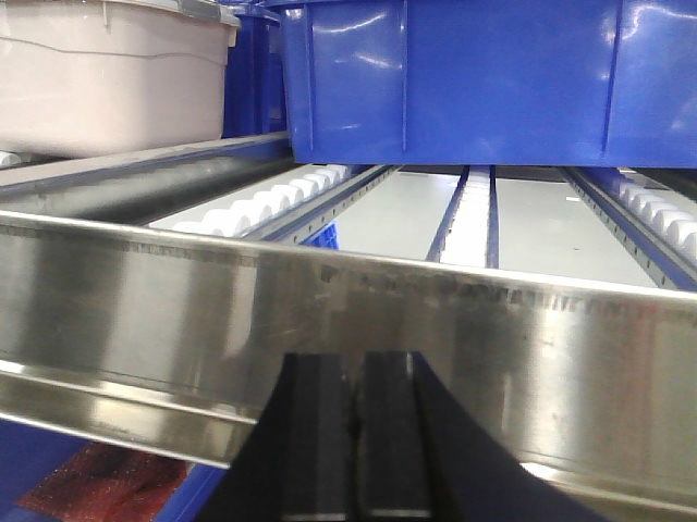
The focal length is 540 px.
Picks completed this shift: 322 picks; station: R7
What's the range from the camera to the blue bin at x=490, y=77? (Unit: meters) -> 0.518m
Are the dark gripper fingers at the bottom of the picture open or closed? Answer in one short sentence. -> The gripper is closed.
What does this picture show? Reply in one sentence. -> A dark gripper faces a metal rack with rows of white rollers, with blue plastic bins and a pale beige tub on it.
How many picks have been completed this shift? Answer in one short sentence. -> 322 picks have been completed this shift.
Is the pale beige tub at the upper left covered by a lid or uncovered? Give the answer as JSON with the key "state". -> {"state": "covered"}
